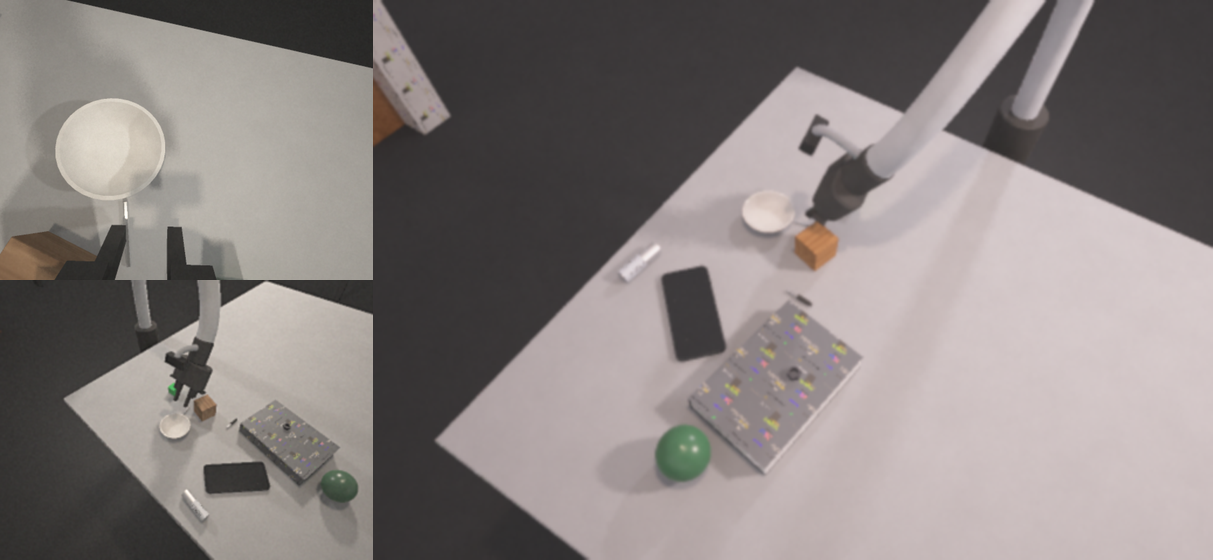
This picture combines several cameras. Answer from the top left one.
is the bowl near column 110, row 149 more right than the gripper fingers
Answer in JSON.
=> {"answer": false}
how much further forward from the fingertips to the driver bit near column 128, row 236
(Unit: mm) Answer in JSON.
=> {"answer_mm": 21}
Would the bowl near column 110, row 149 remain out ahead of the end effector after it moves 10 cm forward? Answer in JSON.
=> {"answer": false}
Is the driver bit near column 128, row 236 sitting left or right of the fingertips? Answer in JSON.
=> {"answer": "left"}
